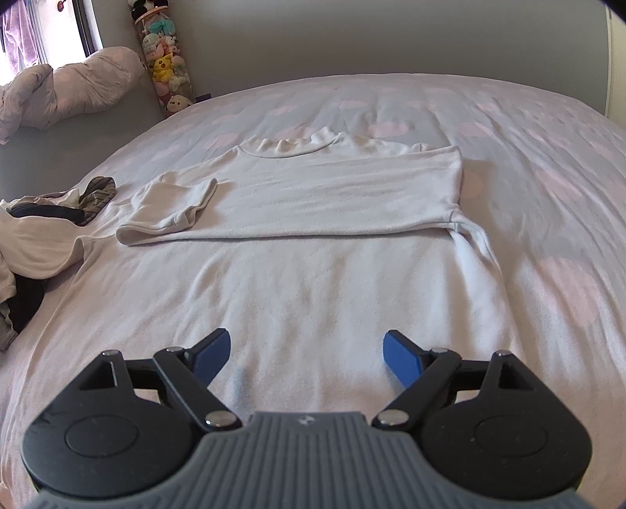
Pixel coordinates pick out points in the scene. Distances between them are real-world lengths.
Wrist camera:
The direct distance between point (477, 337) and point (125, 163) works out to 78.0 cm.
Given point (125, 163) and point (283, 55), the farther one from the lens is point (283, 55).
The straight-line distance between point (393, 286) and point (540, 354) is 11.6 cm.
The distance separating point (242, 285) and point (283, 55) is roughly 192.0 cm.
The depth of point (393, 286) is 19.9 cm.
